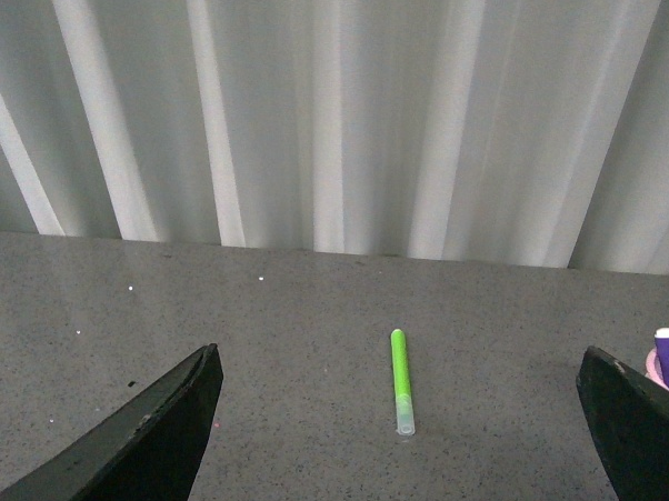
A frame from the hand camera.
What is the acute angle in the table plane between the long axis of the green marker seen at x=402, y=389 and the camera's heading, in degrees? 3
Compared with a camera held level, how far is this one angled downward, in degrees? 29
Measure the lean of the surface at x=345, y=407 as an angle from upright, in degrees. 90
